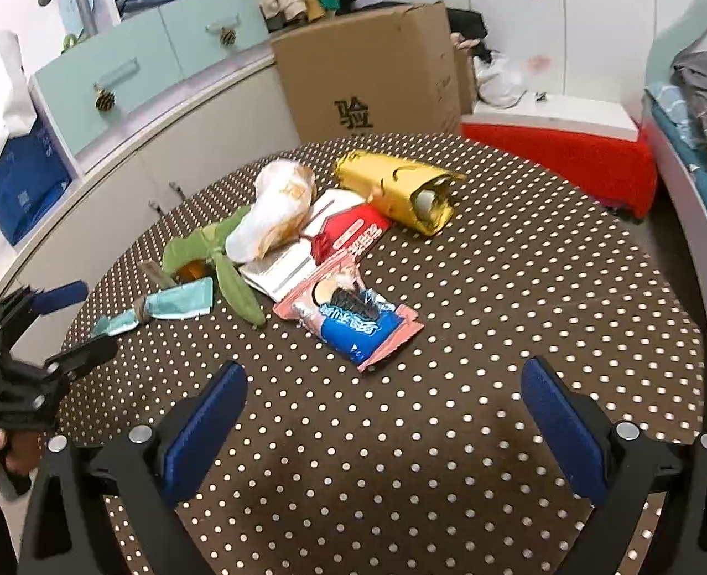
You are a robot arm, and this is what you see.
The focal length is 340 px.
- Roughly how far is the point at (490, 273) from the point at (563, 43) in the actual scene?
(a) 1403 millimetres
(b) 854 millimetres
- a
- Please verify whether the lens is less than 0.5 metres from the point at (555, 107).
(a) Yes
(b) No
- b
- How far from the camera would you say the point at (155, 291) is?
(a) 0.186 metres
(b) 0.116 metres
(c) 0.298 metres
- c
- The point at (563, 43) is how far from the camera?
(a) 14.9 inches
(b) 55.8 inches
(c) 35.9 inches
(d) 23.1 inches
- c
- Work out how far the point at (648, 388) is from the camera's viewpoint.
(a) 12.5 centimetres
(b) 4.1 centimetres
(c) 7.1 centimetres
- a
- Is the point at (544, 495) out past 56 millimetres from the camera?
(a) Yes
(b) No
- a
